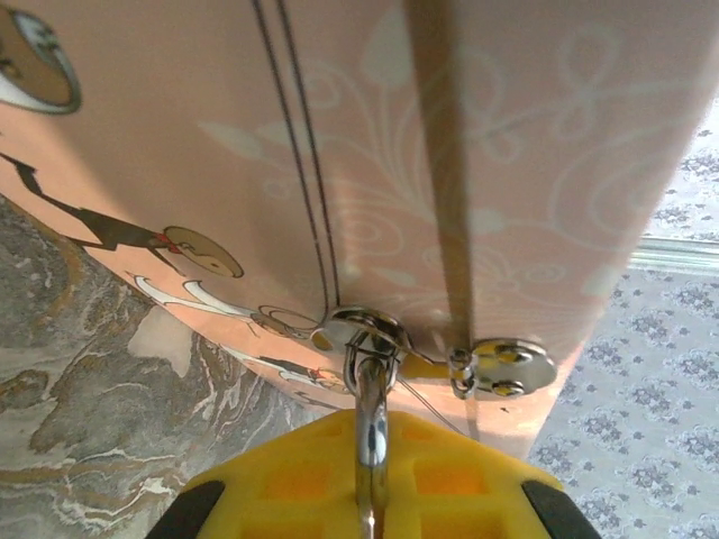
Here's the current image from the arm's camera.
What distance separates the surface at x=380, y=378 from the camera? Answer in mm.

70 millimeters

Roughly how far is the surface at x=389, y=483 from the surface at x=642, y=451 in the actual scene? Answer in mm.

728 millimeters

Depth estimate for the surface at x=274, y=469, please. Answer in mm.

69 millimeters

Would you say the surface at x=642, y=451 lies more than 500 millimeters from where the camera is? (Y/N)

Y

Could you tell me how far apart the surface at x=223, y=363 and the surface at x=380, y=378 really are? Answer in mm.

71 millimeters

